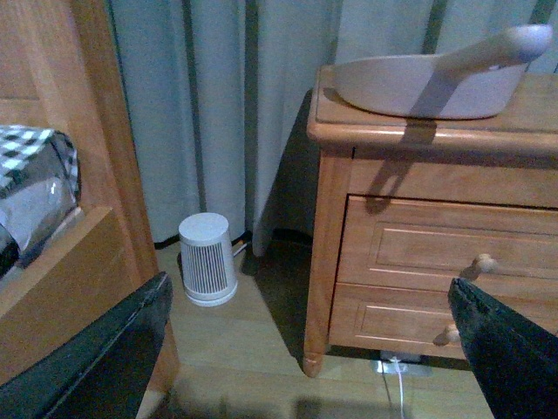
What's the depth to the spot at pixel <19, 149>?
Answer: approximately 0.334 m
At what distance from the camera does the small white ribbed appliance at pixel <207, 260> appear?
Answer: approximately 0.781 m
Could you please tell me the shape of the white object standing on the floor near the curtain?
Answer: Roughly cylindrical
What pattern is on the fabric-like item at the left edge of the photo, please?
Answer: A dark-and-white checked pattern
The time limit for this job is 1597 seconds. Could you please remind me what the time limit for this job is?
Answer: 1597 seconds
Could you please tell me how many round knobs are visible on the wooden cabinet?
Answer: There are two round knobs visible.
